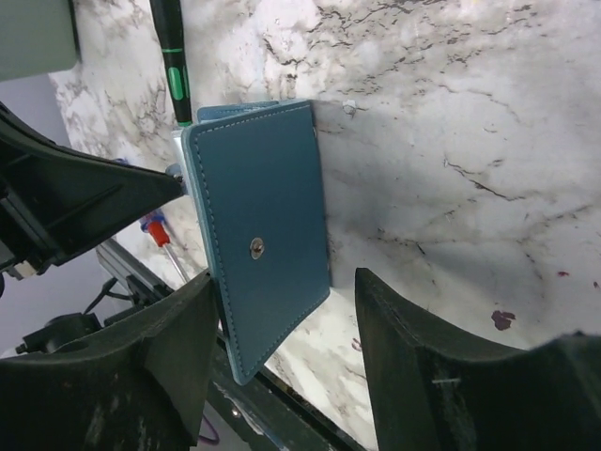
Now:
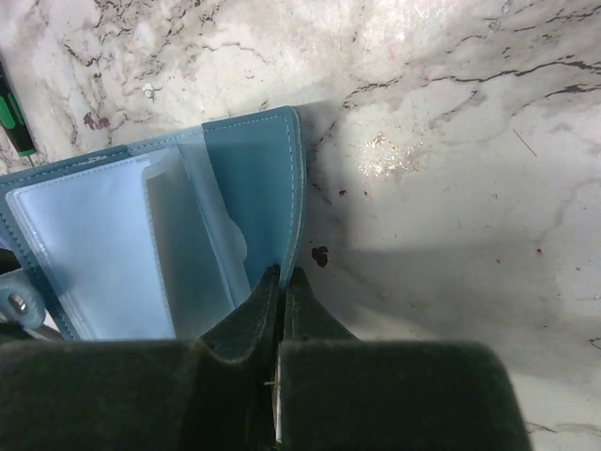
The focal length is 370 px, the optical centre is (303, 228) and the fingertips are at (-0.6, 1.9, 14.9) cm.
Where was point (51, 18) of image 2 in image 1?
[257, 10]
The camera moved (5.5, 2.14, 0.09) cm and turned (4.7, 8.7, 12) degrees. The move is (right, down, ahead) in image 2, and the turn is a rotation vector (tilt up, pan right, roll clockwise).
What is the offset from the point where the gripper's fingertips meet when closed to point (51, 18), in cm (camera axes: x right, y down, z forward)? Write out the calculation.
Same point in image 1: (257, 10)
Lens distortion: small
With the camera's turn undone = (257, 10) rotated by (-4.7, -8.7, -12) degrees = (160, 61)
Disparity in x = 160 - 51 = 109 px
Pixels from centre = 160 - 303 = -143 px
Depth = (focal length × move right - pixels from centre × move ahead) / disparity = (370 × 5.5 - (-143) × 0.09) / 109 = (2035 - (-12.87)) / 109 = 2047.87 / 109 = 18.8 cm
Right of the camera ≈ -13.0 cm
Down from the camera ≈ -10.8 cm
From the fingertips = (right, down, depth) - fingertips = (-13.0, -10.8, 18.8) - (-0.6, 1.9, 14.9) = (-12.4, -12.7, 3.9) cm
If I closed now, would that point be between the fingertips? no
